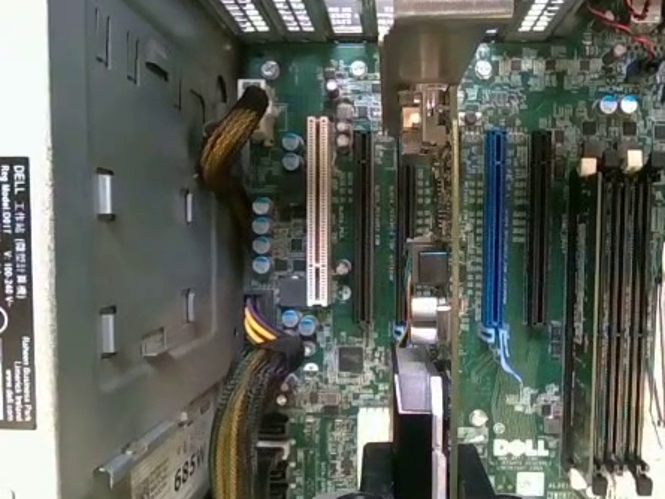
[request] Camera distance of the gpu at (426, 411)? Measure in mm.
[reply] 137
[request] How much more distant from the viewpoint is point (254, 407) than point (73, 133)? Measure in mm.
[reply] 53
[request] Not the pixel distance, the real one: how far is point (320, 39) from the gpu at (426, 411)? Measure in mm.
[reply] 196
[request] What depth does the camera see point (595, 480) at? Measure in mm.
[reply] 258
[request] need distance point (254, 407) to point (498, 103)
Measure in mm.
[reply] 173
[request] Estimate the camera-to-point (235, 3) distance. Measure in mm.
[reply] 241
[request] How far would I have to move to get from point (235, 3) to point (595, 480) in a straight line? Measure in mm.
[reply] 259
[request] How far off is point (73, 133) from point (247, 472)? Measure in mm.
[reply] 126
